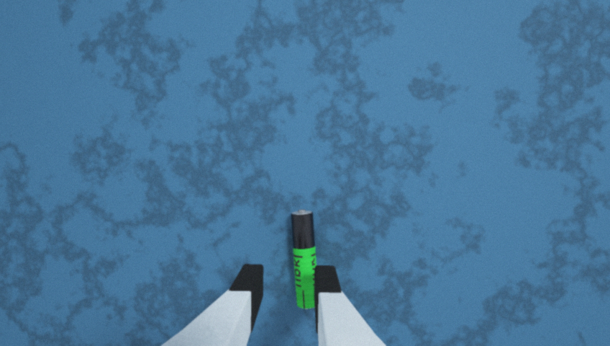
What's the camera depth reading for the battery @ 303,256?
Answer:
approx. 16.8 centimetres
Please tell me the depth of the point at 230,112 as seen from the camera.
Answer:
approx. 17.8 centimetres
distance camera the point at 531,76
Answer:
approx. 16.7 centimetres
